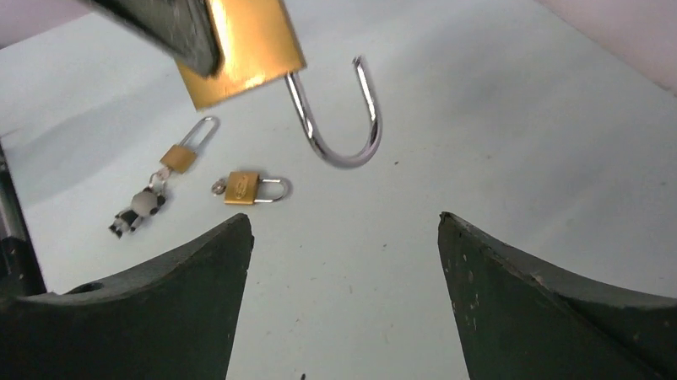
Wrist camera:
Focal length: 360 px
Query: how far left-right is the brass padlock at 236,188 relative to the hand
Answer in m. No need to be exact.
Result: 0.11 m to the left
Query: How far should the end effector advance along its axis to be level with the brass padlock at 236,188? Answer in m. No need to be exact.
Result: 0.15 m
